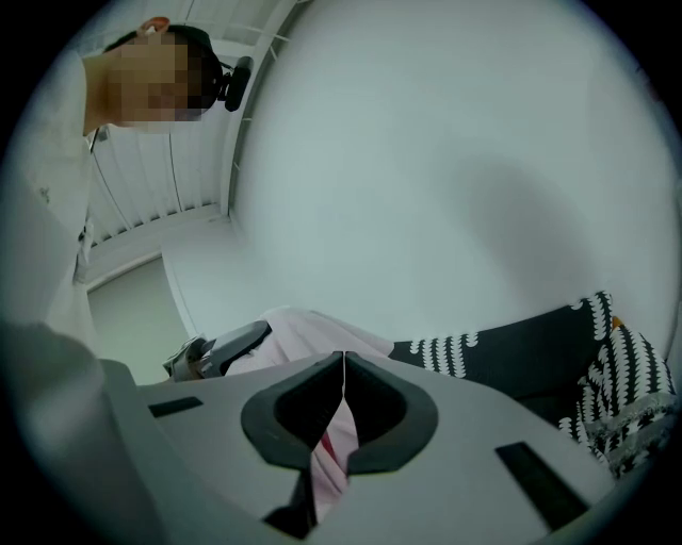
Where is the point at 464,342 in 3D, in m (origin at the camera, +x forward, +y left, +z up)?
(0.511, -0.471, -0.271)

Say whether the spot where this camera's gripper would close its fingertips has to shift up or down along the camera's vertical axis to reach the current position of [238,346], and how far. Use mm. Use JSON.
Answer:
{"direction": "down", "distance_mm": 39}

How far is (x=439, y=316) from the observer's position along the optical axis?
59.7cm

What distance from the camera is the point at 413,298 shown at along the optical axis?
0.655 m

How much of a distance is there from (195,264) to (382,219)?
216.1 centimetres

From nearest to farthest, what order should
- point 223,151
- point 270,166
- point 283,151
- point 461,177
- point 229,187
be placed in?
point 461,177 → point 283,151 → point 270,166 → point 223,151 → point 229,187

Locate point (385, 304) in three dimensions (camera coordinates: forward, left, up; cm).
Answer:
(77.2, -20.9, -16.0)

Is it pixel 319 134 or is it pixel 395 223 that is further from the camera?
pixel 319 134

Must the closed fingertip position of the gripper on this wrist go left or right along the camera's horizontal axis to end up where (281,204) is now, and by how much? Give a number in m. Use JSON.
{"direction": "left", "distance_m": 0.443}

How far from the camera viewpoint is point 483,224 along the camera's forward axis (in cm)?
39.8

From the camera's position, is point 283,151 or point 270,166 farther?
point 270,166

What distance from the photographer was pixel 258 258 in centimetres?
176.2

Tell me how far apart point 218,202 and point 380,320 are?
2585 millimetres

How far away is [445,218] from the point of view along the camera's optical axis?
475 mm

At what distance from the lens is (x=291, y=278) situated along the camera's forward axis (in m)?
1.343

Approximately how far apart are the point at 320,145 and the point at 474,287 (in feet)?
3.114

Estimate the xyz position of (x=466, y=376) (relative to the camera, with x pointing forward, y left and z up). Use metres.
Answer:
(0.478, -0.487, -0.411)

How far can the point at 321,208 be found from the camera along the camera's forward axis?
84.8cm

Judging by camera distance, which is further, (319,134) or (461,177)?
(319,134)

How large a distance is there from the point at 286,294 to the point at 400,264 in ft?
3.979

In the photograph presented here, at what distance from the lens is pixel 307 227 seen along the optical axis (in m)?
0.979

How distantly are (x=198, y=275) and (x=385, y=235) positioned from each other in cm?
209.8

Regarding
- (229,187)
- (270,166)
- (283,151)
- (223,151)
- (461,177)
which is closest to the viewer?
(461,177)

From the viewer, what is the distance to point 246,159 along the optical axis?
1.281m

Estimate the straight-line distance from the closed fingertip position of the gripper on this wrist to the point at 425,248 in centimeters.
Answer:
56.9

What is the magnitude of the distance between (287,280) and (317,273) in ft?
1.565

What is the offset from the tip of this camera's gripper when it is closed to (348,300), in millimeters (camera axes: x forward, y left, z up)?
(837, -43, -114)
